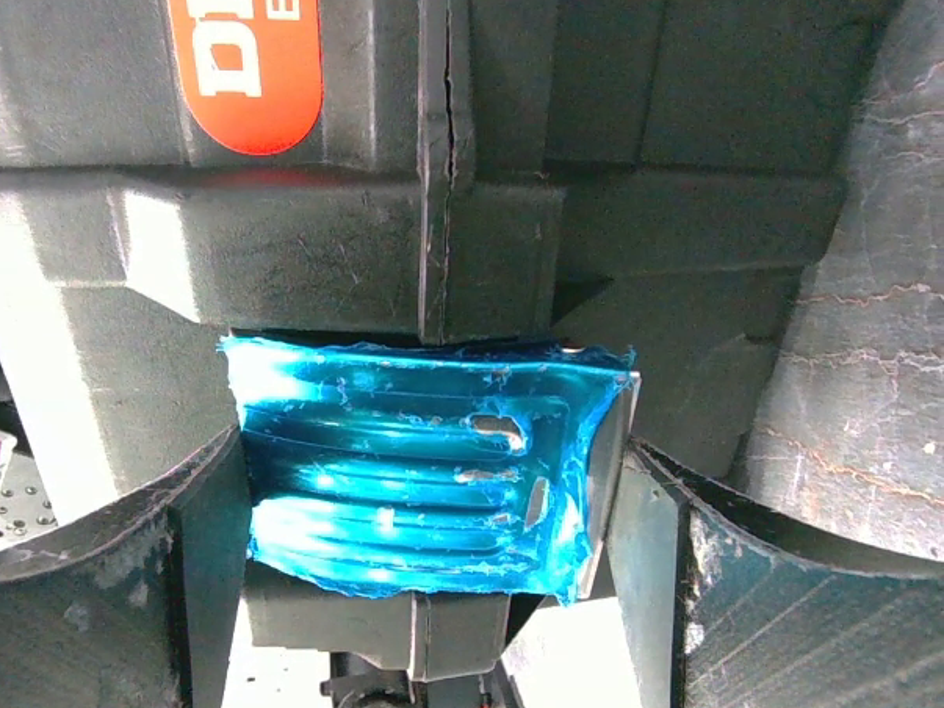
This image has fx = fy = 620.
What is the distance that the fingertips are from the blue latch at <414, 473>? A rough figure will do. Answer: About 0.03 m.
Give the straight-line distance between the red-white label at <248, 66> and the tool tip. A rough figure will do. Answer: The red-white label at <248, 66> is 0.09 m away.
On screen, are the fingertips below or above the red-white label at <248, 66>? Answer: In the photo, the fingertips are below the red-white label at <248, 66>.
